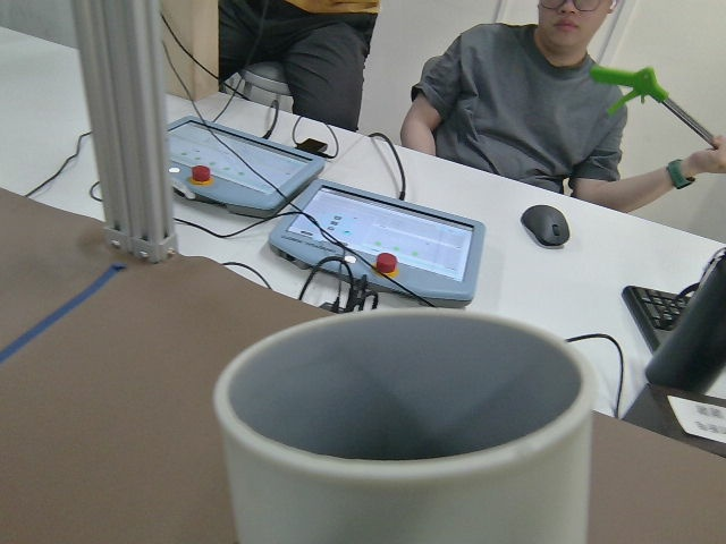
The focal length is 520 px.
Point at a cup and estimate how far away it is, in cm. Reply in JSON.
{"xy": [424, 425], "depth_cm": 15.7}
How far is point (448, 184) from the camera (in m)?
1.033
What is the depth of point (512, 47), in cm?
127.1
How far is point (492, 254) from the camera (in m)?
0.851
